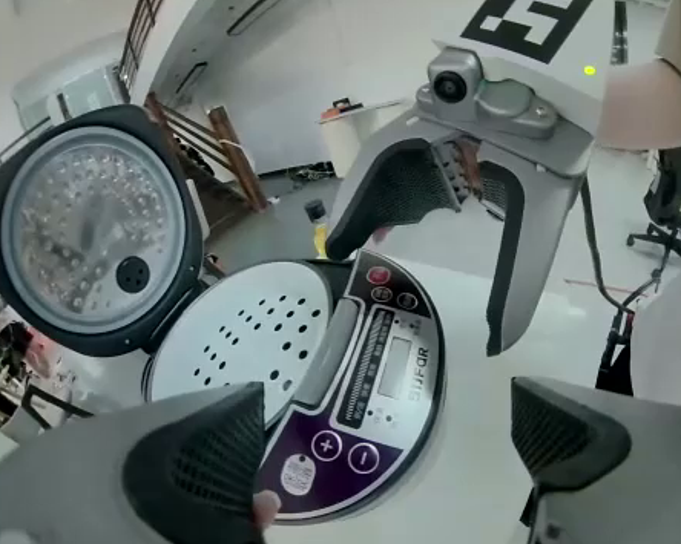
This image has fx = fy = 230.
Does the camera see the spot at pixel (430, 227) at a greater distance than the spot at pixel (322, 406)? yes
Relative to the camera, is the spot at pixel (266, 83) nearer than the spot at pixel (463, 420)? no
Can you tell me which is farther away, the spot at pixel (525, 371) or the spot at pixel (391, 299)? the spot at pixel (525, 371)
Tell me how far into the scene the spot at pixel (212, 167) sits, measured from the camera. 130.3 inches
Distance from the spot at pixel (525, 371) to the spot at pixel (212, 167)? 165.6 inches
